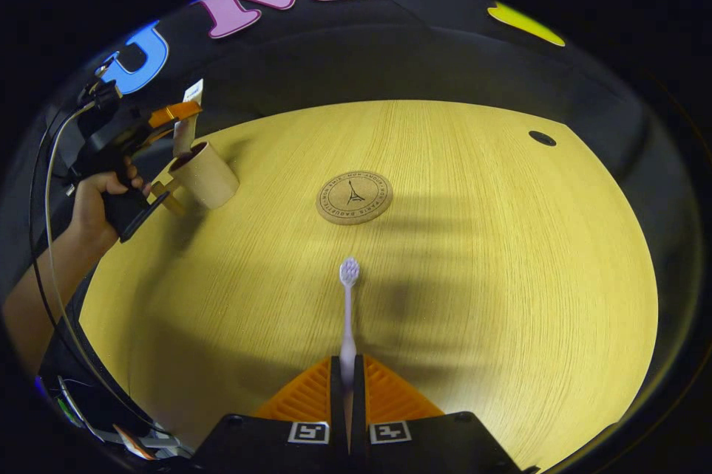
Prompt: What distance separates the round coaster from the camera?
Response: 26.9 centimetres

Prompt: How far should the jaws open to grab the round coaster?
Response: 9.1 centimetres

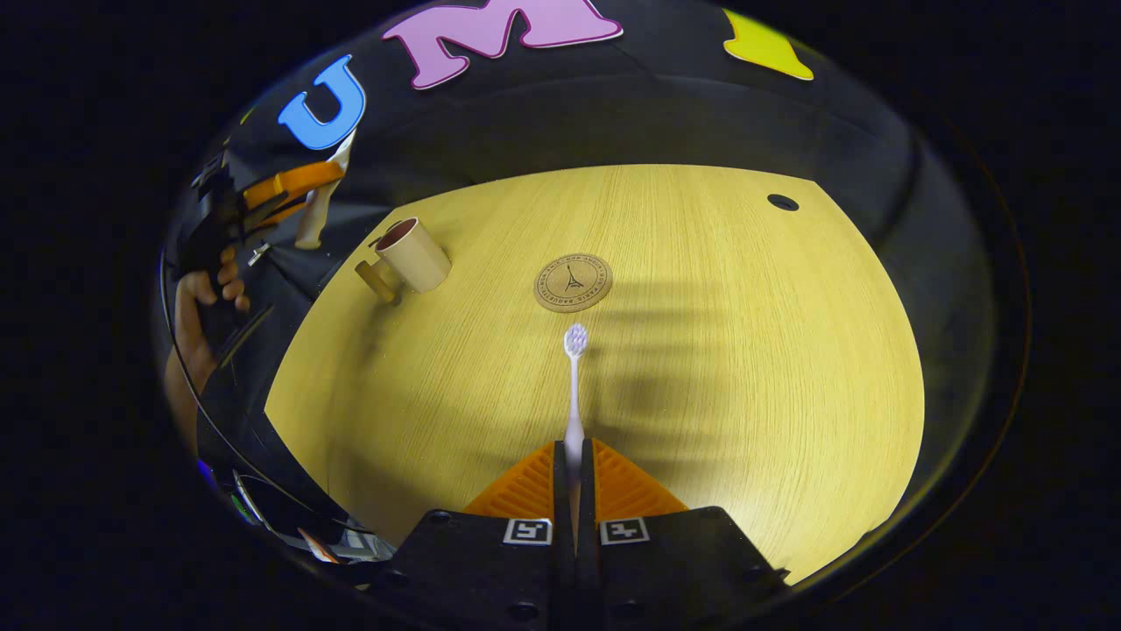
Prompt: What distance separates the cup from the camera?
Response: 32.6 centimetres

